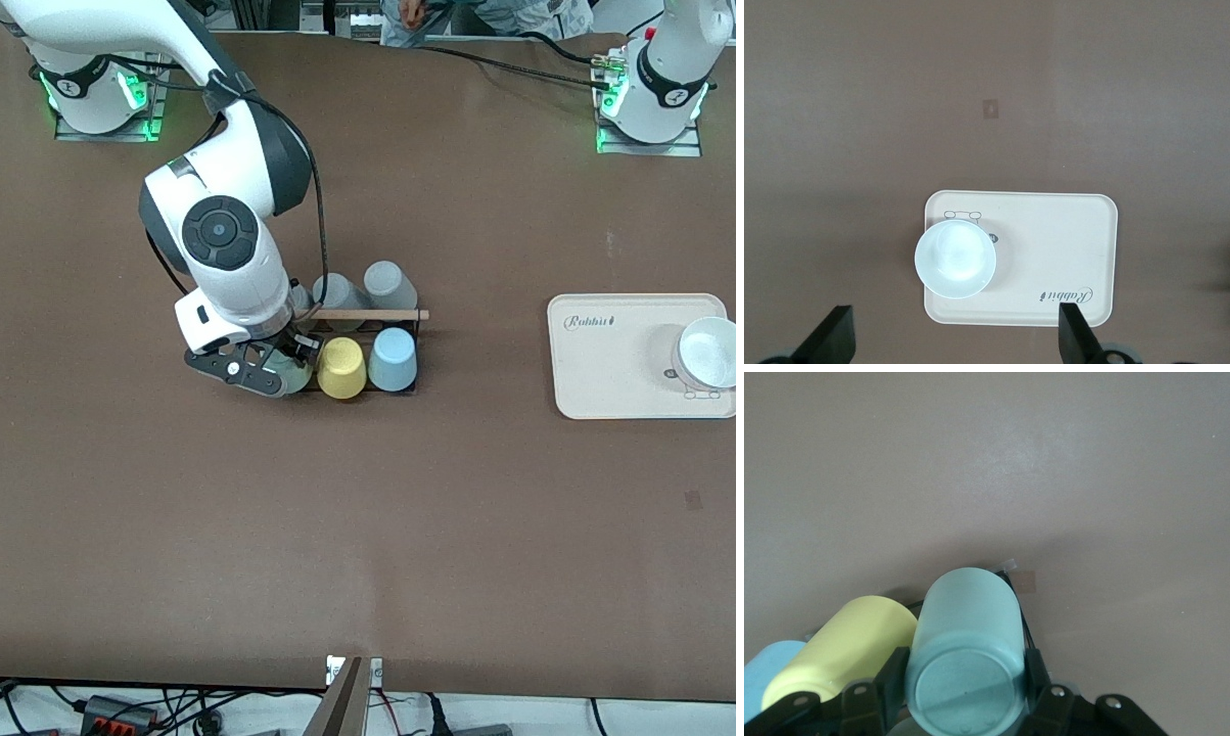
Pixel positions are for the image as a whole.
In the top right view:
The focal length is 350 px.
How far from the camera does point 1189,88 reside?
1.779ft

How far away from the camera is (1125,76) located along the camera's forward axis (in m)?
0.54

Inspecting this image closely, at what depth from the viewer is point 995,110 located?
0.54 metres

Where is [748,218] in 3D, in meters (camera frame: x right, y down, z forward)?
(-0.391, 0.060, 0.552)

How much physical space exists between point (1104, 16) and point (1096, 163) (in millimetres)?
227

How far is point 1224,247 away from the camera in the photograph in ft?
1.86

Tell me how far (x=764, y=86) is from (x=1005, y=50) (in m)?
0.38

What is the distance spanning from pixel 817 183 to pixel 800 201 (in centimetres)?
4.1

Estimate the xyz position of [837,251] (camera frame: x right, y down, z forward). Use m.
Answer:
(-0.244, 0.114, 0.559)

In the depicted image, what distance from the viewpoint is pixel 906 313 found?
569 mm

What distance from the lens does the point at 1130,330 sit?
57.6 centimetres

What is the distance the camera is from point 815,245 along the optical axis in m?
0.56

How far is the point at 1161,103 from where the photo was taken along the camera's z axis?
0.54 m

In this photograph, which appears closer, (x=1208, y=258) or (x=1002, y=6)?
(x=1002, y=6)

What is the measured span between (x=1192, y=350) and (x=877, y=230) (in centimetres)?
55.9

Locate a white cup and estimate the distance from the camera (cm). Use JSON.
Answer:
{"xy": [956, 259], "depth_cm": 54.4}
